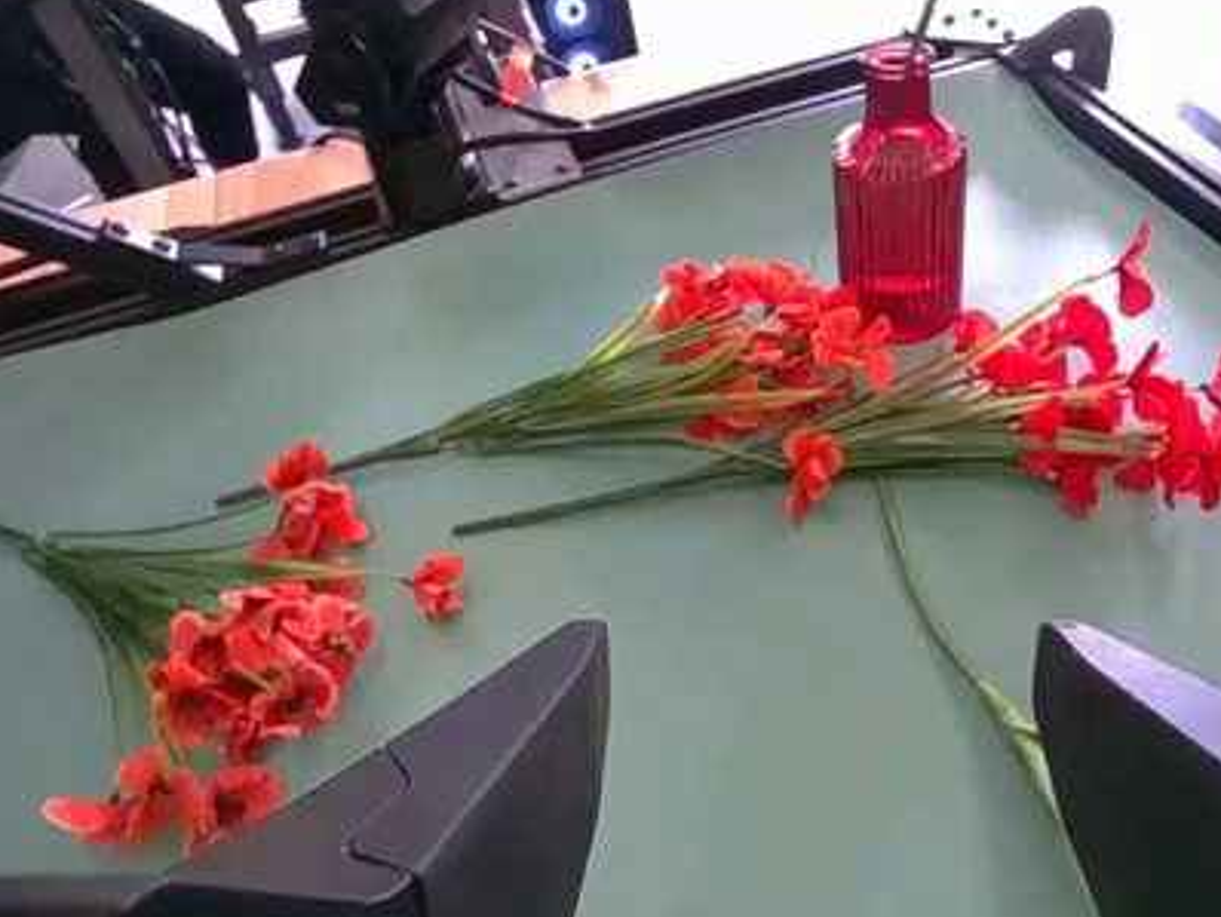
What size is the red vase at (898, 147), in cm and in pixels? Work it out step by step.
Real size ≈ 13.1 cm
Edges: (898, 41), (898, 338)
Size in the image = 338 - 41 = 297 px
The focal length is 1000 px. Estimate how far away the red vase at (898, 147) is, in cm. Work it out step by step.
Depth = focal length × real size / size in the image = 1000 × 13.1 / 297 = 44.1 cm
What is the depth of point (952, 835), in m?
0.32
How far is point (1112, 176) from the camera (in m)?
0.56
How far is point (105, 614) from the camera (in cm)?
41.4
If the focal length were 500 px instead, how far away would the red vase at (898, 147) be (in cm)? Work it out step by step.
Depth = focal length × real size / size in the image = 500 × 13.1 / 297 = 22.1 cm
